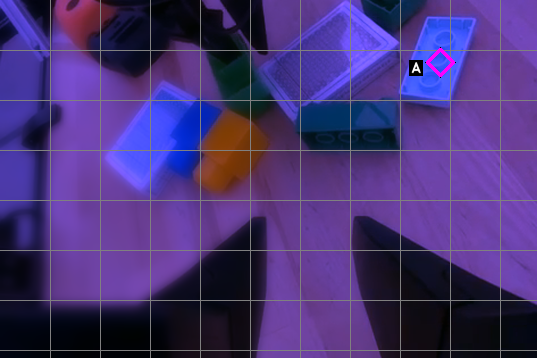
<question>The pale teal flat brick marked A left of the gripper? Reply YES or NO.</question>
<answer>NO.</answer>
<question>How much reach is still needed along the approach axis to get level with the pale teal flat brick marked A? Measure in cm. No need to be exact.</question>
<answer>15 centimetres.</answer>
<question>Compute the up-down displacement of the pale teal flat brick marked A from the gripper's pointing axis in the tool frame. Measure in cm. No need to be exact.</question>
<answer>4 centimetres up.</answer>
